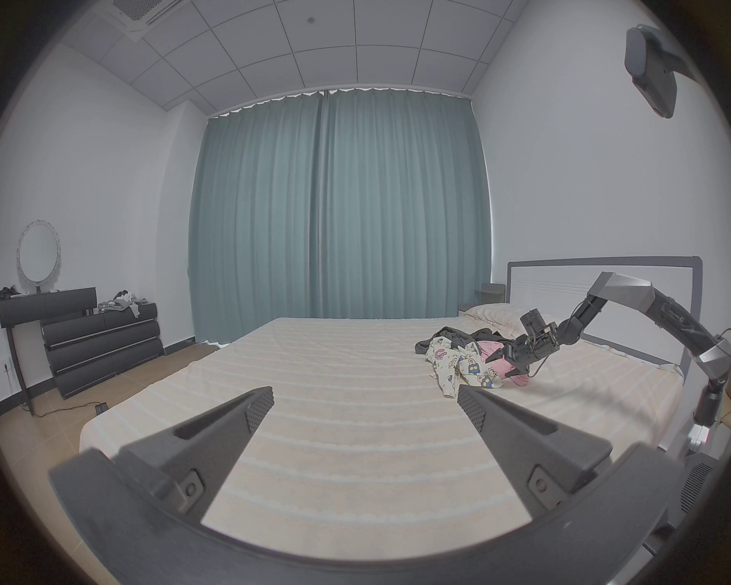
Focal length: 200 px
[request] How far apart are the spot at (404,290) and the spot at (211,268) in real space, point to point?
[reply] About 208 cm.
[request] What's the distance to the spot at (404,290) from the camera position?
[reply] About 182 cm.
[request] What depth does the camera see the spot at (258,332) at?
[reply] About 113 cm.
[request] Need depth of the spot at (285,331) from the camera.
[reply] About 117 cm.
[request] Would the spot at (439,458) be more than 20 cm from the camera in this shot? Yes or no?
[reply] Yes.
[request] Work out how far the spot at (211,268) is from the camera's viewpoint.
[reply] About 183 cm.
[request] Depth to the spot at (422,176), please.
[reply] About 172 cm.
